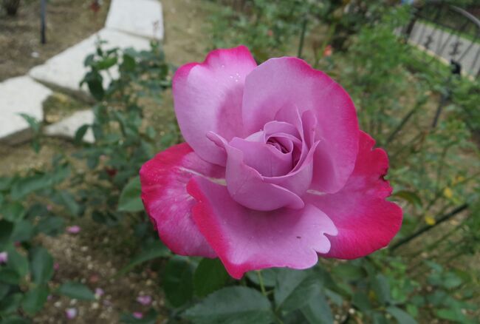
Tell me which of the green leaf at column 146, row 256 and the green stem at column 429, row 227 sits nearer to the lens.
the green leaf
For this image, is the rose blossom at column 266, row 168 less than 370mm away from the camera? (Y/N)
Y
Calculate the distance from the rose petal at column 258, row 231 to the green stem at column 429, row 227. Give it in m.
0.323m
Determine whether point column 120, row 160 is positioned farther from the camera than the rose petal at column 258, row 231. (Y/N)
Y
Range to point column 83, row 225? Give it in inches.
25.9in
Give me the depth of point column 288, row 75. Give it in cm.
26.2cm
